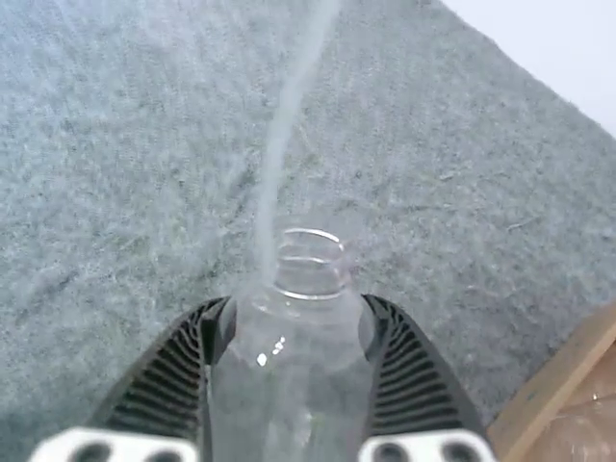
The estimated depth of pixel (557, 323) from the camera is 27.1cm.
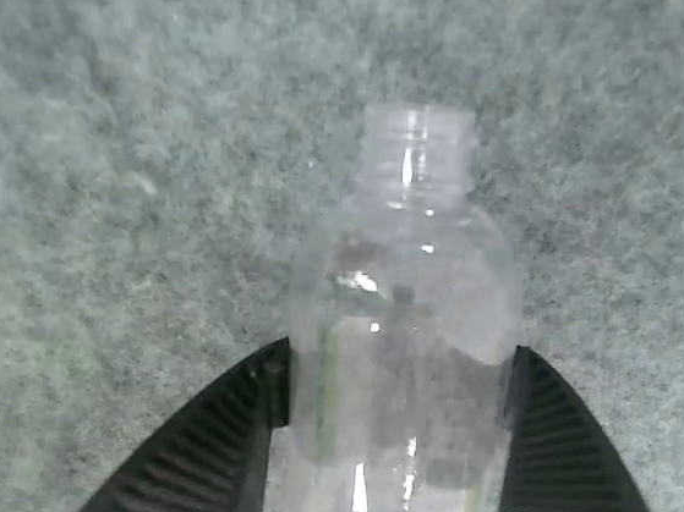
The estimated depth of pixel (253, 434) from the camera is 10.1cm.
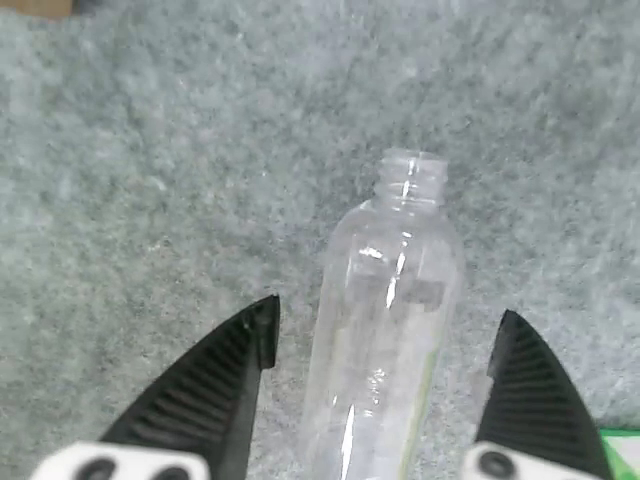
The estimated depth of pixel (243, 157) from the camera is 14.5cm.
